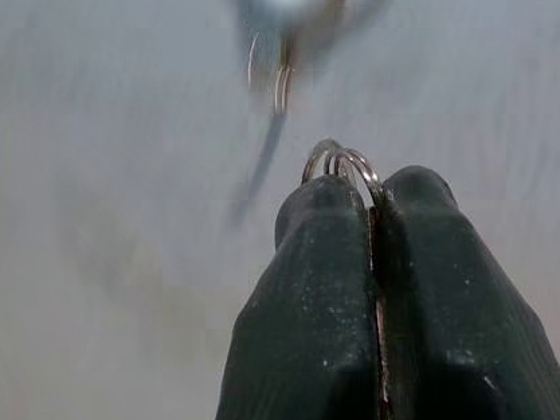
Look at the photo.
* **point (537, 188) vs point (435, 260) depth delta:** 45mm
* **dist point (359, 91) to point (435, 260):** 70mm
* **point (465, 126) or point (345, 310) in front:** Point (345, 310)
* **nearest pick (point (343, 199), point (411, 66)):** Point (343, 199)
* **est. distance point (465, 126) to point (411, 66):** 18mm
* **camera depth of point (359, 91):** 127mm
